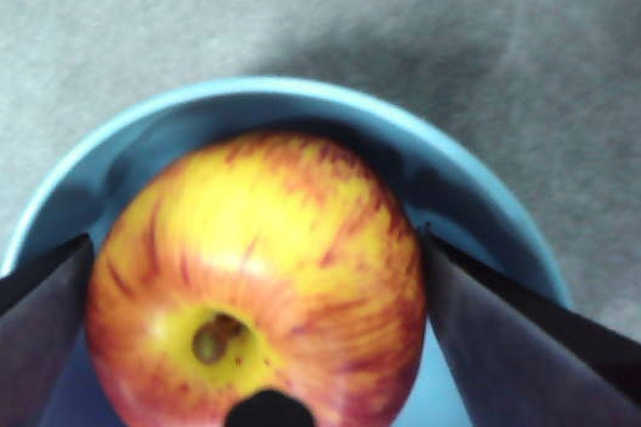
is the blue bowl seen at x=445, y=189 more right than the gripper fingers yes
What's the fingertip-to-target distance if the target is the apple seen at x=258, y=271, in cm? 3.7 cm from the fingertips.
